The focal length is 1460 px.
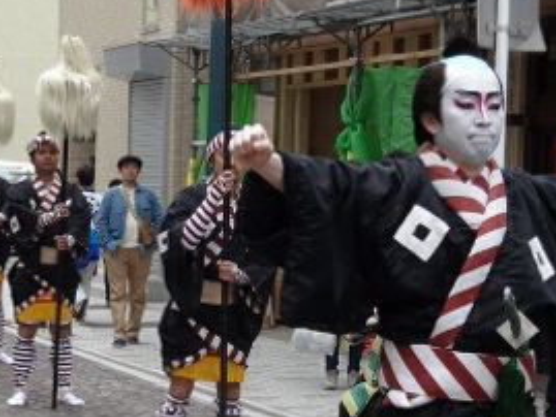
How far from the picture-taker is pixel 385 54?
16.5 metres

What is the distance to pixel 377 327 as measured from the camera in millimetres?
4519

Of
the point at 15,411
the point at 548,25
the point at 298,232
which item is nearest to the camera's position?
the point at 298,232

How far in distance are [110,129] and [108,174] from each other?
31.5 inches

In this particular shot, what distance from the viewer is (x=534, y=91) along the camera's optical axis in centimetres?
1405

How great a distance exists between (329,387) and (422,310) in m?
8.63

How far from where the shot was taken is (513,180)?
4.54m

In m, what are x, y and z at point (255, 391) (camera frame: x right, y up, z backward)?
(-0.20, -1.60, -12.70)

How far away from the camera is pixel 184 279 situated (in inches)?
328

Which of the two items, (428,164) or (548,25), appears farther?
(548,25)

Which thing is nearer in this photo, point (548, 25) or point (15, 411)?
point (15, 411)

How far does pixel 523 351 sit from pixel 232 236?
3.87 metres

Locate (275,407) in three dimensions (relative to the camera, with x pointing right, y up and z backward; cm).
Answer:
(-2, -162, -1179)

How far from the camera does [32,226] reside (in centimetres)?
1146

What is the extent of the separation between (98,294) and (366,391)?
17697 mm

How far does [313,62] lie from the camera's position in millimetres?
18360

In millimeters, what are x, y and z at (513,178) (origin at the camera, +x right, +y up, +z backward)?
(731, 92, -4560)

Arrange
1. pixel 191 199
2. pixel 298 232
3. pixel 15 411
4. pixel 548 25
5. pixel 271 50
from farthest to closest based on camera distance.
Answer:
pixel 271 50 > pixel 548 25 > pixel 15 411 > pixel 191 199 > pixel 298 232

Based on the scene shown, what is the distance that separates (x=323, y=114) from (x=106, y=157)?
584 centimetres

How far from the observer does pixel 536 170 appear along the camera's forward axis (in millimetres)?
14003

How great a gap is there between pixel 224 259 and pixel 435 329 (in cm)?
385

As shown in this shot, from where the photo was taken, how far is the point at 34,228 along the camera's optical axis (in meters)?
11.4
